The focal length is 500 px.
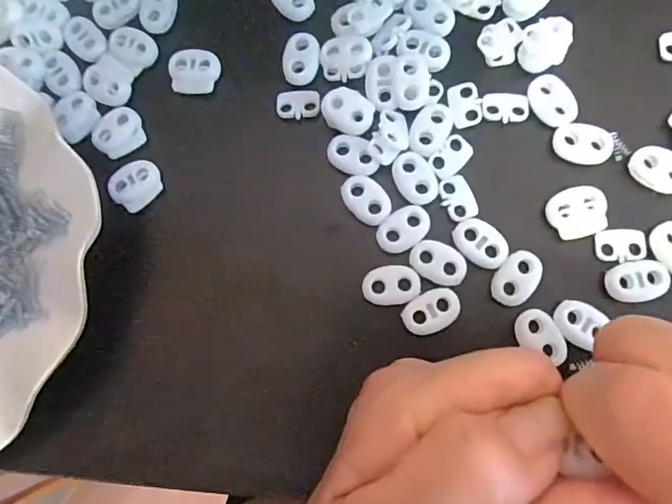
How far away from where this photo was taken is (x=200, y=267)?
0.231 metres

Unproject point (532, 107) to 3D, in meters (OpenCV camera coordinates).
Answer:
(0.080, -0.059, 0.204)

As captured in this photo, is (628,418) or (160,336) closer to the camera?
(628,418)

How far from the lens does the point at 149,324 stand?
8.42 inches

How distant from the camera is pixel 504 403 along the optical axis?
0.413ft

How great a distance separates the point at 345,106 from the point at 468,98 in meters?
0.052

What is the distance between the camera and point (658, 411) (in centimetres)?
10.6

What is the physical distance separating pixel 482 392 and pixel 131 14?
21.4cm

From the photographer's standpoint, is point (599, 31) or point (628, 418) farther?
point (599, 31)

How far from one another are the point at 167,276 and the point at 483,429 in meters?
0.153

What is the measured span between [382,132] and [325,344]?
0.114 m

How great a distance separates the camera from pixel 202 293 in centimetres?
23.3

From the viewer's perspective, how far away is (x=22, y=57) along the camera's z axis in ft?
0.708

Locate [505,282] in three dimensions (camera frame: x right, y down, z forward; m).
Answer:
(0.066, 0.012, 0.194)

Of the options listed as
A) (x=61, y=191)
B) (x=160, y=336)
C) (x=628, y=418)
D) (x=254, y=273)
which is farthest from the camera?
(x=254, y=273)

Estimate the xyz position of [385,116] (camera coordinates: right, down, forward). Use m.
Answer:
(0.020, -0.056, 0.205)

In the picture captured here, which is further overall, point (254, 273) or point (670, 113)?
point (254, 273)

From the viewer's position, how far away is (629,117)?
0.657ft

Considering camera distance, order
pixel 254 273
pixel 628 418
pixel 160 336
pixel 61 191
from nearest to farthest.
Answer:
pixel 628 418
pixel 61 191
pixel 160 336
pixel 254 273

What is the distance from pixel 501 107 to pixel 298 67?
3.42 inches

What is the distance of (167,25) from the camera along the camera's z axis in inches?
8.87

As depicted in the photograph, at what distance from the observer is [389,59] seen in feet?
0.678

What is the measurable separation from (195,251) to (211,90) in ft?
0.235
